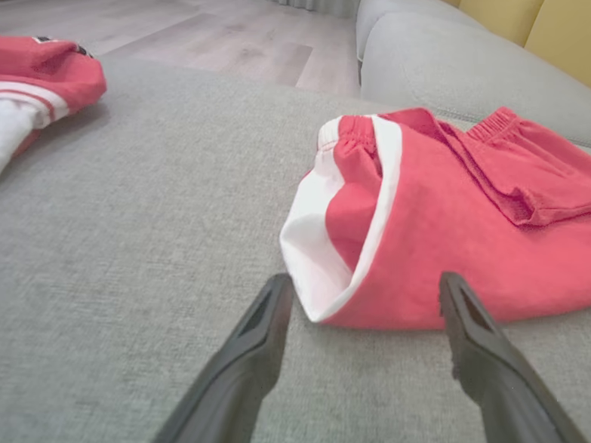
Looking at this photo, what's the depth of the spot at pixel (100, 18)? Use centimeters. 201.8 cm.
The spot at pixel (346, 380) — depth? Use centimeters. 13.5 cm.
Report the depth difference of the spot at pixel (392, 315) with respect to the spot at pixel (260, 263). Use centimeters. -3.2 cm.
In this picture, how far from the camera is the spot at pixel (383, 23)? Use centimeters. 132.7 cm.
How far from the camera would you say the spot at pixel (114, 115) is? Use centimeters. 28.5 cm.
